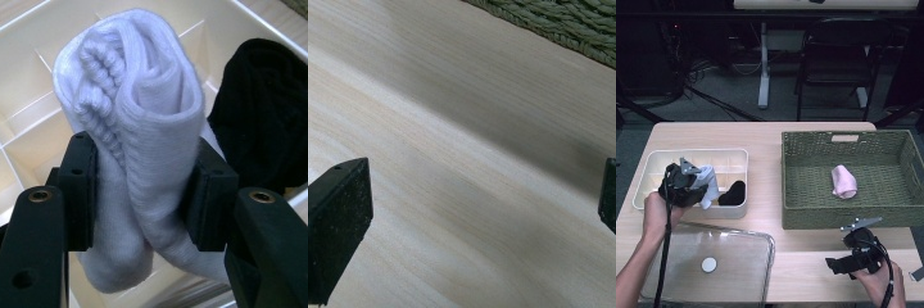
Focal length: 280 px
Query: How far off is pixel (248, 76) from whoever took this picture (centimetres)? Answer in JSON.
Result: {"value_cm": 15.2}
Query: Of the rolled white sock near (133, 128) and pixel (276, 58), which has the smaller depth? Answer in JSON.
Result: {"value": "rolled white sock near (133, 128)"}
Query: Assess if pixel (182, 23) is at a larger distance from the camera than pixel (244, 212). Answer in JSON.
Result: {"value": true}
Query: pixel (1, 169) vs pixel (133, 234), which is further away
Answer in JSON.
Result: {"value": "pixel (1, 169)"}
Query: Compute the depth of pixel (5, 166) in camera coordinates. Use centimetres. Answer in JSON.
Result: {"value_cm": 19.3}
